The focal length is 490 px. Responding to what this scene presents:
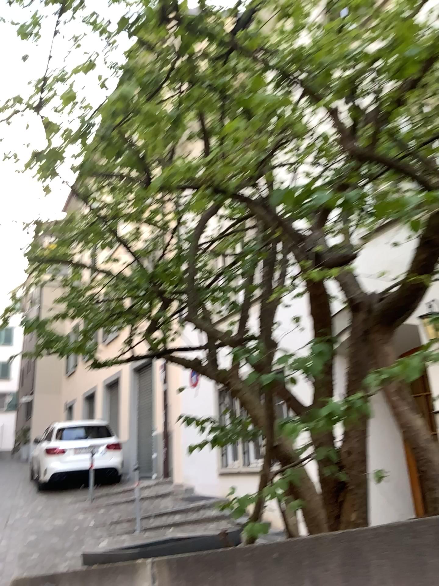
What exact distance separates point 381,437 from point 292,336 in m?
1.38

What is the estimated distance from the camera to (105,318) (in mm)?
2539

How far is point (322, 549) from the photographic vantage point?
3.90 feet

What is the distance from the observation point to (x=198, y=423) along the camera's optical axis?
7.79ft

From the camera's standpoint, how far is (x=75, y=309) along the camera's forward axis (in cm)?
248

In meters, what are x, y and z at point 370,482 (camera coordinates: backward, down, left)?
(-1.58, 0.62, -0.48)

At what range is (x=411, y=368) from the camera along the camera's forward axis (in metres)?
1.02

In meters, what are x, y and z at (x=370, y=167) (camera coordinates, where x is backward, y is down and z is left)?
(-1.88, -0.48, -0.57)

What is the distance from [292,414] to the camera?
198 cm

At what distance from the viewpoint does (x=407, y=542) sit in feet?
3.40

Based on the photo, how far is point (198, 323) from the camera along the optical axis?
223 centimetres

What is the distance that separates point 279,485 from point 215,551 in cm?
63

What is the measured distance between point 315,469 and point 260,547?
0.57 meters

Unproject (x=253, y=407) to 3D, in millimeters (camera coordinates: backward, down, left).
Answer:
(-2268, 537, -155)

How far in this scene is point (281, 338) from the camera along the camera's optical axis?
301 cm

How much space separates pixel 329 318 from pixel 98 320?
4.18ft
